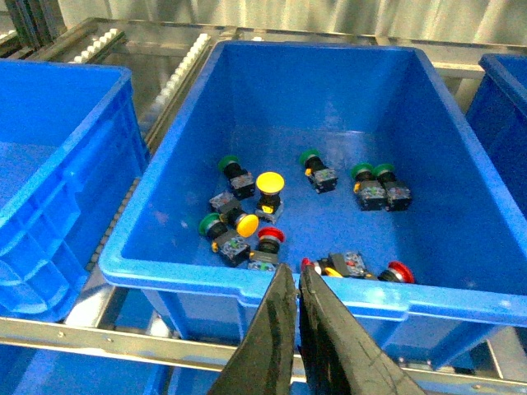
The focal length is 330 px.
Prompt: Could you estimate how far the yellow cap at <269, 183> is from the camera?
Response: 0.500 meters

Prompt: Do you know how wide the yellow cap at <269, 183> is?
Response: 0.043 meters

